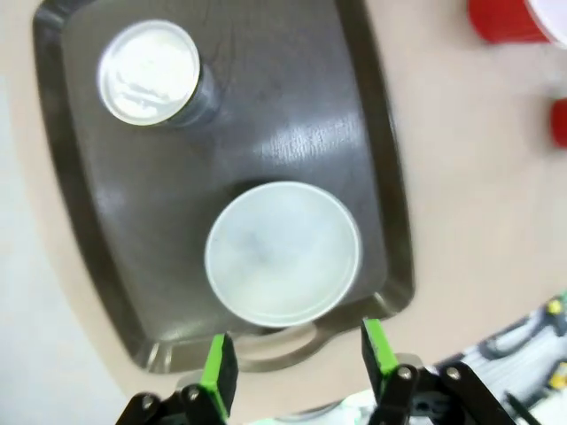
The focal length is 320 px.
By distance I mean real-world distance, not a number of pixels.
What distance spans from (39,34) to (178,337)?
0.330 meters

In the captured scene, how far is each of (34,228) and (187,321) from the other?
0.186m

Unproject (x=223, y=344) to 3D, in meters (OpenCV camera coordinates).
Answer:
(-0.027, 0.057, 0.134)

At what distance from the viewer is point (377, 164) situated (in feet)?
0.886

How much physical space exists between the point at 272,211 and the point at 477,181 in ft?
0.705

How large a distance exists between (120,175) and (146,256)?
0.253 ft

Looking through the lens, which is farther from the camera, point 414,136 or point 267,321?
point 414,136

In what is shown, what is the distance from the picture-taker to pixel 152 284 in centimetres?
28.3

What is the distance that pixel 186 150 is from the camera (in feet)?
0.841

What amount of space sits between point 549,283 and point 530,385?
0.583 m

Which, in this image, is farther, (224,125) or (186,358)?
(186,358)

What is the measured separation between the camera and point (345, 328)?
0.951 feet

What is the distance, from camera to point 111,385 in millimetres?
309

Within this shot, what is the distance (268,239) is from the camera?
28.0 cm

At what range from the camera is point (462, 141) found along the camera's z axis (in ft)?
0.918

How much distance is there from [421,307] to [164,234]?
27.6cm

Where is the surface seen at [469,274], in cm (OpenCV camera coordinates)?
(21.1, 6.5, 32.0)

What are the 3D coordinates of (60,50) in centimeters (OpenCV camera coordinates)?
(-20.7, -15.5, 21.8)

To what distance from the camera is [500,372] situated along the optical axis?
0.587 m

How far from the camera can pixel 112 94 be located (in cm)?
13.4
